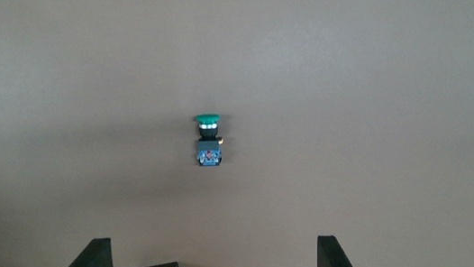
Is the spot at (x=208, y=140) beyond where the jaws end up after a 20 centimetres advance along their pointing direction? Reply YES or NO.

YES.

Is the spot at (x=208, y=140) left or right of the gripper, and by how much, in cm? Roughly is fine. Say it as you would aloud.

Three centimetres to the left.

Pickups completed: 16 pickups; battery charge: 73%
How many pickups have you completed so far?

I have completed 16 pickups so far.

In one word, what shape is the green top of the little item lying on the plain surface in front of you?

Oval

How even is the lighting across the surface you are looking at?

It is uneven, with soft shadows on the left and a brighter patch toward the upper middle.

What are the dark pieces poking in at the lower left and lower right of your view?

They look like the tips of my own gripper's fingers.

